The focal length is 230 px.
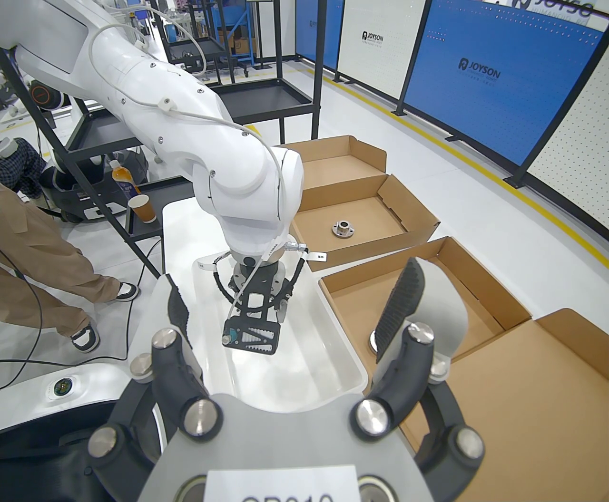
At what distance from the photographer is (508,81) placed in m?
1.531

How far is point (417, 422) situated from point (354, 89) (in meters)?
3.628

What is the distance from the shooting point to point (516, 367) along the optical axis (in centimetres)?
31.0

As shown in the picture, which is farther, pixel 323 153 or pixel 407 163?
pixel 407 163

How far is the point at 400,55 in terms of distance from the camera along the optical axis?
2216 millimetres

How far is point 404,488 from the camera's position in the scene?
0.045m

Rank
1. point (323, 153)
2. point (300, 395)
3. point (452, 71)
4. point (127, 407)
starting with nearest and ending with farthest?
point (127, 407)
point (300, 395)
point (323, 153)
point (452, 71)

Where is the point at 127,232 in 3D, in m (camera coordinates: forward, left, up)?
(0.840, 0.618, 0.050)

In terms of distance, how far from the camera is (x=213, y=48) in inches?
61.90

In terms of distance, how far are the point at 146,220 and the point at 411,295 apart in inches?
41.26

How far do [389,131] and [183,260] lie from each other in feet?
7.851

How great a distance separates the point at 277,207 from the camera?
0.230 m

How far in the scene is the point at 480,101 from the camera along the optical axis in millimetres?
1751

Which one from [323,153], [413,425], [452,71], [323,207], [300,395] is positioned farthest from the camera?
[452,71]

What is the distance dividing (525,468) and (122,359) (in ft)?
4.023

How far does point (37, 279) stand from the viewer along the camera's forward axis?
0.788 metres

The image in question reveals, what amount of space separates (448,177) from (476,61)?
959 mm

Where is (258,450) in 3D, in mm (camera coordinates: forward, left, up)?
(52, 8, -47)

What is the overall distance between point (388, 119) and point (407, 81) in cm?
38.6

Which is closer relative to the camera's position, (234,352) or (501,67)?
(234,352)

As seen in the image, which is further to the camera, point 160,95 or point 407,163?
point 407,163

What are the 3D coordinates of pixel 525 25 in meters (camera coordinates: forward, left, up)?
(1.308, -1.550, 1.482)

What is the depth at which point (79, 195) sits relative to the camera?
1289 millimetres
